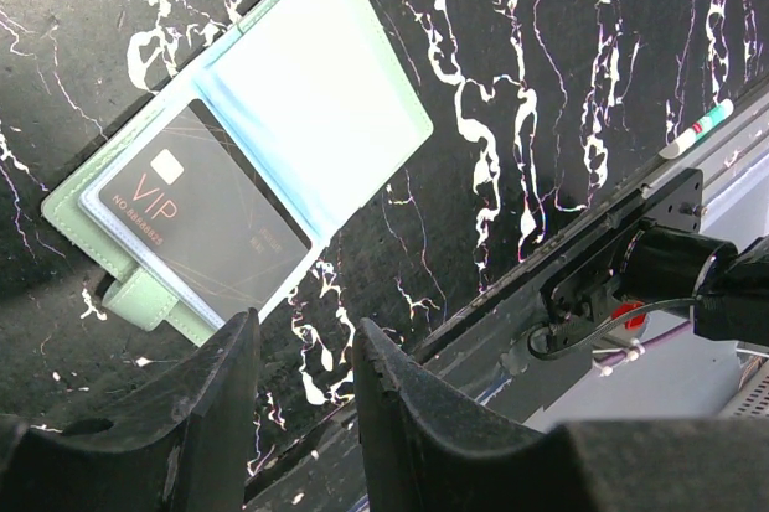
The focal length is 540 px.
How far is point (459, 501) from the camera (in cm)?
5.0
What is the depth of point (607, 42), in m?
0.339
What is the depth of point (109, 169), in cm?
18.8
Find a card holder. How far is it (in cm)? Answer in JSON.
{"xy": [299, 83], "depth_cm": 22.1}
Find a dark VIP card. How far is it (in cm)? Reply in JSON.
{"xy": [190, 198], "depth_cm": 20.7}
